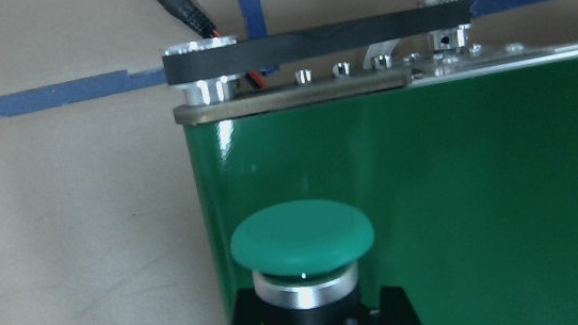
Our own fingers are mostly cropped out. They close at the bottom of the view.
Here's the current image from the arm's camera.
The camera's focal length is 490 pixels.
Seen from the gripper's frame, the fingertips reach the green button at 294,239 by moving 0.01m left, 0.03m up and 0.01m back.
